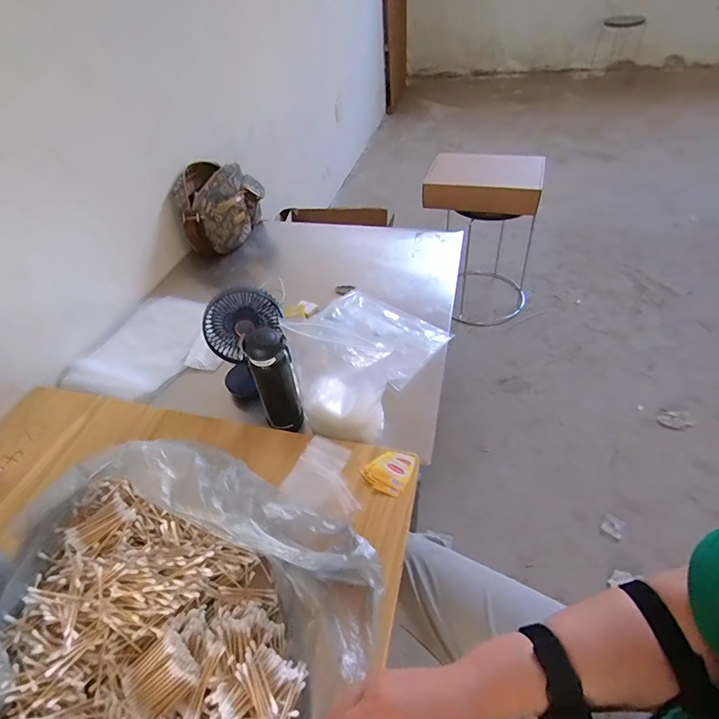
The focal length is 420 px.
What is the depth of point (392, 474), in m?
0.657
